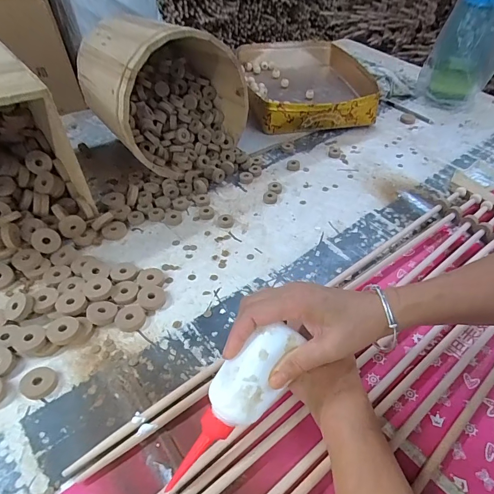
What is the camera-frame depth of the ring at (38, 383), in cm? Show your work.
Edge pixels: (18, 383), (58, 383)
Real size across the line of sight ≈ 4.4 cm
Size in pixels = 58 - 18 = 40 px
Focal length ≈ 360 px
Depth = focal length × real size / size in pixels = 360 × 4.4 / 40 = 39.6 cm
